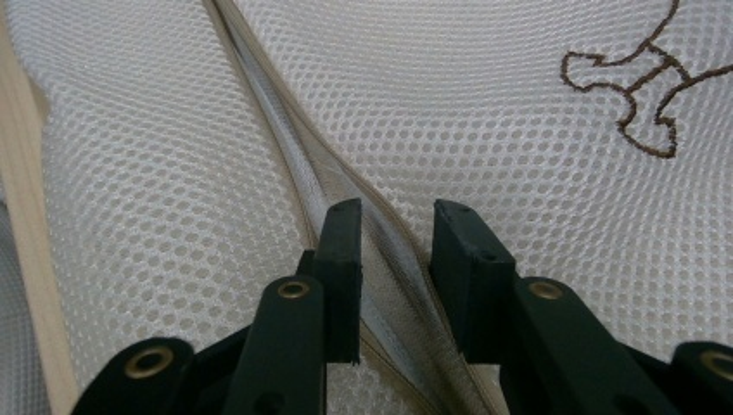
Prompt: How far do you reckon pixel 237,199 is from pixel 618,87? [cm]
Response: 11.8 cm

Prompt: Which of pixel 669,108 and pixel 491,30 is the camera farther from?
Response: Pixel 491,30

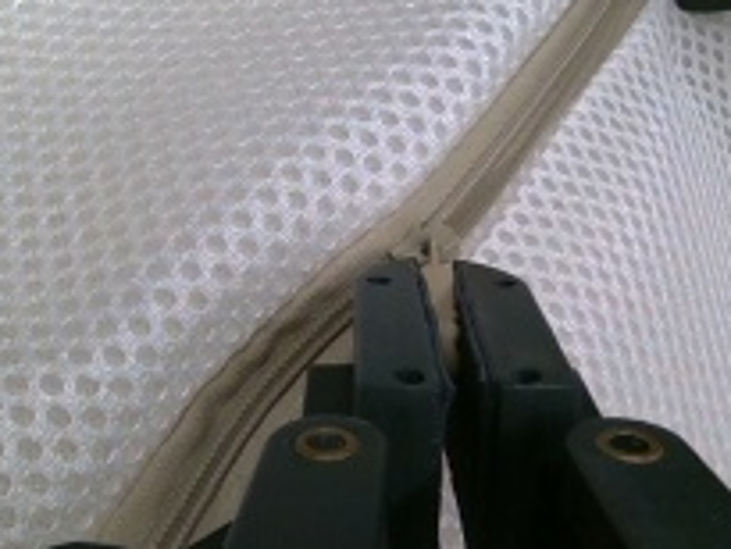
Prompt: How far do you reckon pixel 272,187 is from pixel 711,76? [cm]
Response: 12.3 cm

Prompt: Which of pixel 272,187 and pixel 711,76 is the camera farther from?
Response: Pixel 711,76

